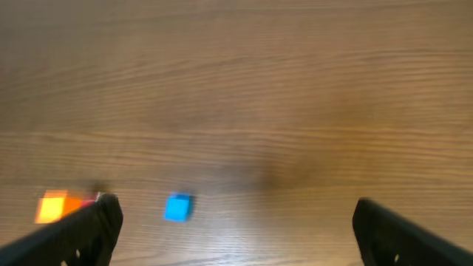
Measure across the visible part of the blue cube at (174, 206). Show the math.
Physical size ≈ 3.0 cm
Edges: (166, 205), (190, 209)
Size in the image = sqrt((190 - 166)^2 + (209 - 205)^2) = 24 px
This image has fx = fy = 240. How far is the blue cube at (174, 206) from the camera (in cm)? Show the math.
Distance from the camera = focal length * physical size / size in the image = 240 * 3.0 / 24 = 30.0 cm
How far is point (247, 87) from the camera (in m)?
0.367
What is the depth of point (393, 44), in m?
0.365
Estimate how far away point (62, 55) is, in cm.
42.5
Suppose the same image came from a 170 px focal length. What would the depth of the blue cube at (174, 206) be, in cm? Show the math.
Distance from the camera = focal length * physical size / size in the image = 170 * 3.0 / 24 = 21.2 cm
